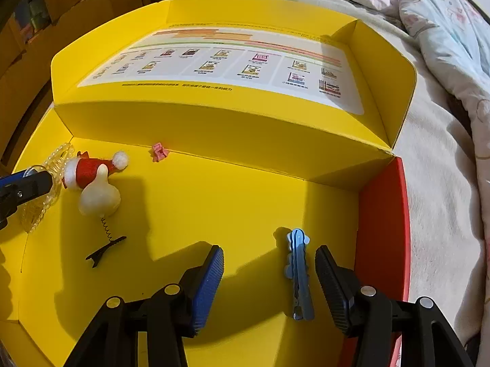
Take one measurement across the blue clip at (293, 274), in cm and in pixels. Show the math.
Real size ≈ 1.4 cm
Endpoints: (285, 275), (308, 274)
Apparent size = √((308 - 285)² + (275 - 274)²) = 23 px
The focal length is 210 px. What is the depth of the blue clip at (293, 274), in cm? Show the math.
Distance = focal length · real size / apparent size = 210 · 1.4 / 23 = 12.8 cm
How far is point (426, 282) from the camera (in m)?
0.133
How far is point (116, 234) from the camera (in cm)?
12.5
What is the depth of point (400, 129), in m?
0.105
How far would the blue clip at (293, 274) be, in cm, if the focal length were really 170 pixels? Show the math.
Distance = focal length · real size / apparent size = 170 · 1.4 / 23 = 10.3 cm
